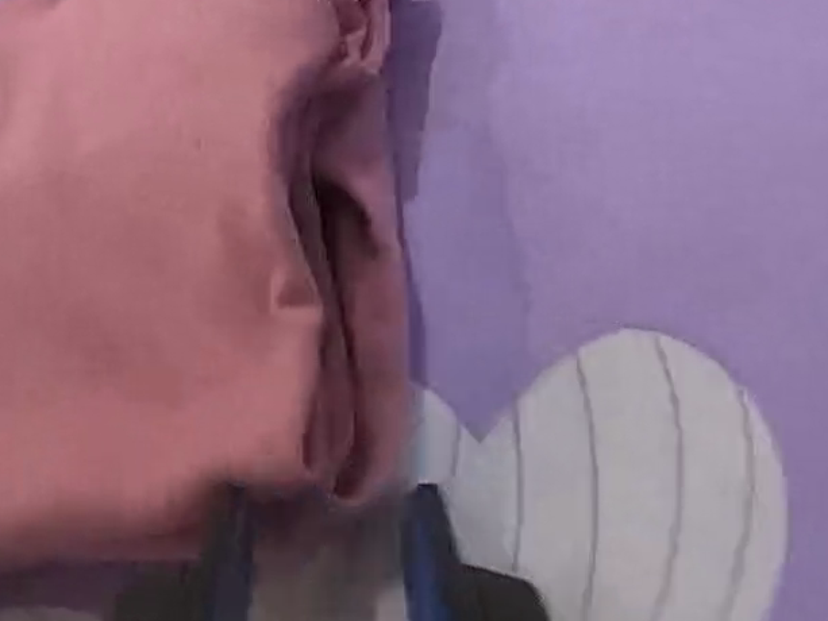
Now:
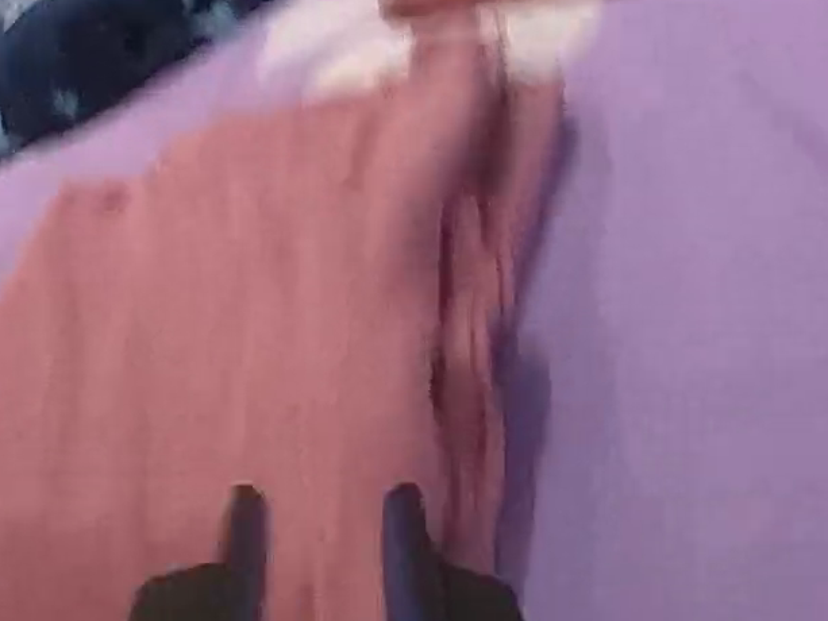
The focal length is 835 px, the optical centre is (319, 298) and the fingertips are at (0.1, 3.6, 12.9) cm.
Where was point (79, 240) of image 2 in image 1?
[14, 32]
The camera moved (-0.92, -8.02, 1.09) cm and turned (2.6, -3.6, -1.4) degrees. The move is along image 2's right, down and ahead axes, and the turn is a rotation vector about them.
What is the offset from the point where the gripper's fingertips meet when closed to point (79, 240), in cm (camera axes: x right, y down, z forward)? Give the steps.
In image 1: (14, 32)
Lens distortion: too large to triangulate
Depth ≈ 33.8 cm
Right of the camera ≈ -10.0 cm
Down from the camera ≈ -2.4 cm
Offset = (right, down, depth) - fingertips = (-10.0, -2.4, 33.8) - (0.1, 3.6, 12.9) = (-10.1, -6.0, 20.9) cm
If I closed now, would that point be between the fingertips? no
